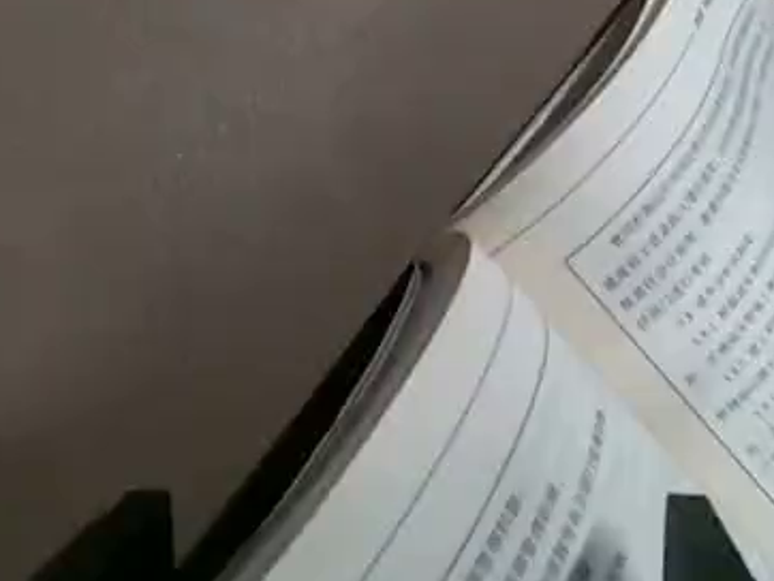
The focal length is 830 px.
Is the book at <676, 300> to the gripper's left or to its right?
right
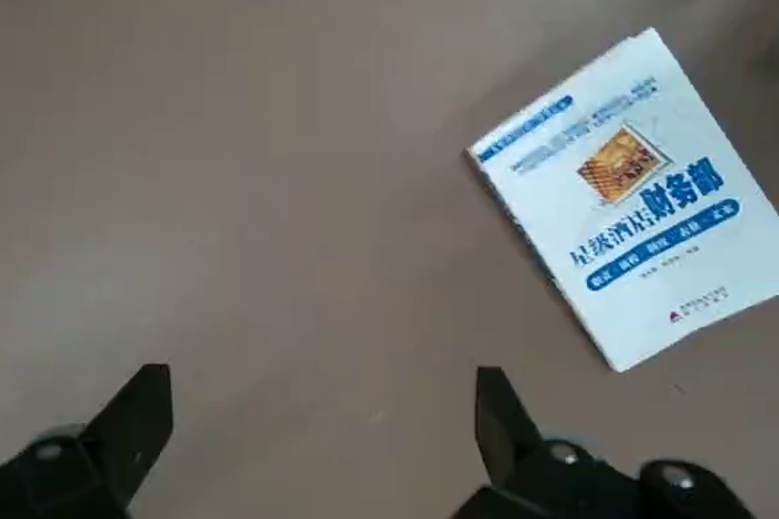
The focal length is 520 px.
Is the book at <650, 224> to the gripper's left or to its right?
right
